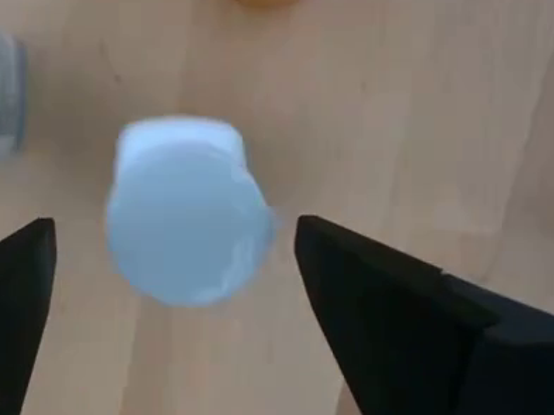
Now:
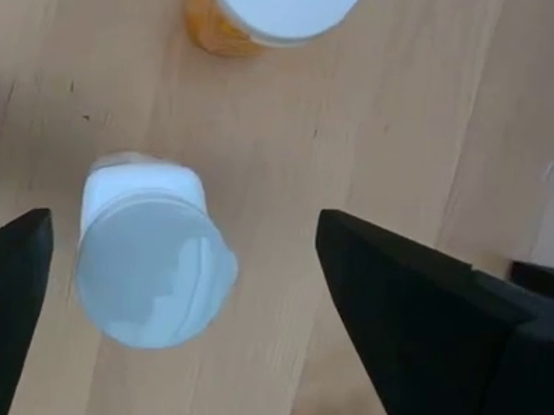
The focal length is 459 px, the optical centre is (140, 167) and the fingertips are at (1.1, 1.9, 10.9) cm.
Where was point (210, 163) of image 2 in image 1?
[248, 123]
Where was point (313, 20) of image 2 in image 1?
out of view
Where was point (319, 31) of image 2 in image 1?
out of view
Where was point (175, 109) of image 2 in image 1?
[209, 66]
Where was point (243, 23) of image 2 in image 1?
out of view
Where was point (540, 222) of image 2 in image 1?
out of view
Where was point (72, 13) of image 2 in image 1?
out of view
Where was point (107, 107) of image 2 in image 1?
[138, 67]
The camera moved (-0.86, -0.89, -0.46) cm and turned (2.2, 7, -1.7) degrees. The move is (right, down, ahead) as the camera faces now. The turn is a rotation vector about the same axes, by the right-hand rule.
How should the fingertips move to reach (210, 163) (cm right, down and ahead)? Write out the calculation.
In image 1: (248, 123)
Lens distortion: small
Corrected for the turn = (248, 123) rotated by (-2.2, -7, 1.7) degrees = (191, 144)
Parallax in x = 191 - 210 = -19 px
Pixels from centre = 191 - 140 = 51 px
Depth = (focal length · move right - pixels from centre · move ahead) / parallax = (459 · (-0.86) - 51 · (-0.46)) / (-19) = (-394.74 - (-23.46)) / (-19) = -371.28 / (-19) = 19.5 cm
Right of the camera = (x - centre x) · depth / focal length = (210 - 140) · 19.5 / 459 = 3.0 cm
Down from the camera = (y - centre y) · depth / focal length = (163 - 167) · 19.5 / 459 = -0.2 cm
From the fingertips = (right, down, depth) - fingertips = (3.0, -0.2, 19.5) - (1.1, 1.9, 10.9) = (1.9, -2.1, 8.6) cm
Would closing now pinch that exact spot? no
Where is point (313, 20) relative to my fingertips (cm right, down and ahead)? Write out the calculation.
In image 1: out of view, so can't triangulate
Depth ≈ 13.0 cm
Right of the camera = (x - centre x) · depth / focal length = (313 - 140) · 13.0 / 459 = 4.9 cm
Down from the camera = (y - centre y) · depth / focal length = (20 - 167) · 13.0 / 459 = -4.2 cm
From the fingertips = (right, down, depth) - fingertips = (4.9, -4.2, 13.0) - (1.1, 1.9, 10.9) = (3.8, -6.1, 2.1) cm
Would closing now pinch that exact spot? no
